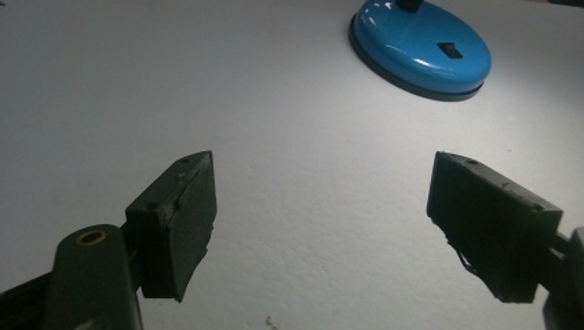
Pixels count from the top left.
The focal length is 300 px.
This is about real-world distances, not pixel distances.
The straight-line distance between pixel (513, 142) and pixel (379, 112) is 122 mm.
Seen from the camera, pixel (146, 285) lies at a depth of 66 mm.
The scene depth at pixel (28, 296) is 54 mm.
In camera coordinates, pixel (513, 142) has a depth of 250 mm.
Pixel (460, 73) has a depth from the camera of 254 mm.
A straight line from pixel (464, 176) to pixel (460, 73) would be 214 mm long.
